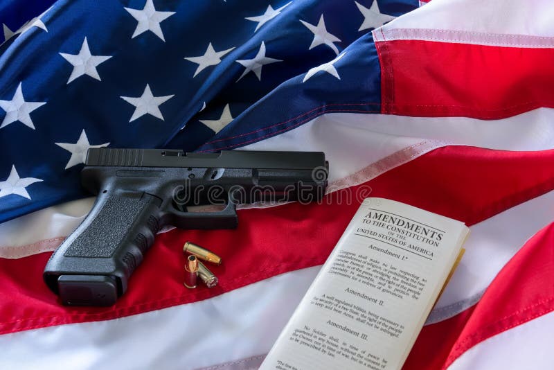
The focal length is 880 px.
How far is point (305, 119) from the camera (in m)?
0.643
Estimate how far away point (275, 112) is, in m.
0.641
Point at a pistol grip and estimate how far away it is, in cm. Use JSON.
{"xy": [104, 249], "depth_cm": 56.9}
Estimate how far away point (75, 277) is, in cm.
55.4
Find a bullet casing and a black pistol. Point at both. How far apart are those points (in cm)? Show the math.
Bullet casing: pixel (201, 253), depth ≈ 59.1 cm
Black pistol: pixel (163, 204), depth ≈ 61.3 cm
Gap across the image ≈ 4.3 cm
Depth gap = 61.3 - 59.1 = 2.2 cm
Total distance = √(gap across the image² + depth gap²) = √(4.3² + 2.2²) = 4.8 cm
